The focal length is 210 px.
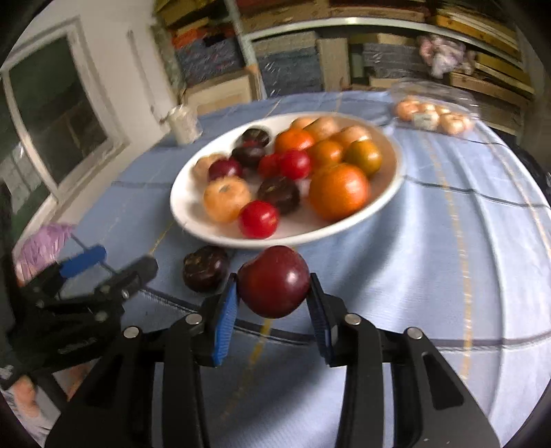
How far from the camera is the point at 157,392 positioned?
103 millimetres

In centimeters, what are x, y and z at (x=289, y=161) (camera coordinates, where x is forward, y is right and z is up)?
(19.5, 1.7, 6.3)

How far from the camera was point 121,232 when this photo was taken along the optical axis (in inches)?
10.62

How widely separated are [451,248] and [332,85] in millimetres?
1306

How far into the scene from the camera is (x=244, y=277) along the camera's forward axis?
0.358ft

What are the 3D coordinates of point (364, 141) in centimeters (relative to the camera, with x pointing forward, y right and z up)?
(18.3, 9.1, 8.4)

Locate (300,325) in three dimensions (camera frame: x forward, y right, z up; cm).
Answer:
(13.2, 2.0, -6.7)

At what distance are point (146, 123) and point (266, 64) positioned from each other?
0.93 m

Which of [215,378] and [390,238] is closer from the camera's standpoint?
[215,378]

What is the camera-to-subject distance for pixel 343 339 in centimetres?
7.0

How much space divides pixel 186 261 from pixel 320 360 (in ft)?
0.42

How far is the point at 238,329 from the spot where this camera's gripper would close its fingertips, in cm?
4.7

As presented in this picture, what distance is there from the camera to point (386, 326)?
11.2cm

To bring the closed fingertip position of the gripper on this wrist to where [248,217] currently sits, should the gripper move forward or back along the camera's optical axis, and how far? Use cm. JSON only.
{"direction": "forward", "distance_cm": 3.0}

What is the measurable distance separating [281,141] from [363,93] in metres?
0.40

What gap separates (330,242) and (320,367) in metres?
0.10

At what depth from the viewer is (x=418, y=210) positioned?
166mm

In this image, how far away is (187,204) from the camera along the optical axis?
220 mm

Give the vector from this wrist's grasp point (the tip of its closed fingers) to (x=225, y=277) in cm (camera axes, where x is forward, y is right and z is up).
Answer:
(3.7, -3.9, -0.5)

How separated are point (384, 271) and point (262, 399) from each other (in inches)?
4.80

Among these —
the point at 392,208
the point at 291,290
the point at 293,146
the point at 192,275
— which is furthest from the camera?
the point at 293,146

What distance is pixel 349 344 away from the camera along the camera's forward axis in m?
0.07

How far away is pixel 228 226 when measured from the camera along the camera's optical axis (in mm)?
191

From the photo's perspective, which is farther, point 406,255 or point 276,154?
point 276,154

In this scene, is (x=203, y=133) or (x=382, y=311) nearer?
(x=382, y=311)

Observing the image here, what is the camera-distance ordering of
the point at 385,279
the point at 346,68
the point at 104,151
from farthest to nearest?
the point at 104,151 → the point at 346,68 → the point at 385,279

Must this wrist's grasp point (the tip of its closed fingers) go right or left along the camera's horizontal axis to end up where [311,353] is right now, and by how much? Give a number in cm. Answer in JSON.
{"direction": "right", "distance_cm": 2.4}
